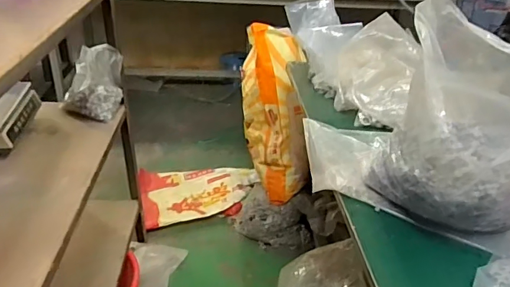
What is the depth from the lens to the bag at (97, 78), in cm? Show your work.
Edges: (105, 43), (104, 122)
Real size across the view: about 23.7 cm
Size in the image = sqrt((105 - 104)^2 + (122 - 43)^2) = 79 px
Focal length: about 460 px
Distance = focal length * real size / size in the image = 460 * 23.7 / 79 = 138.0 cm
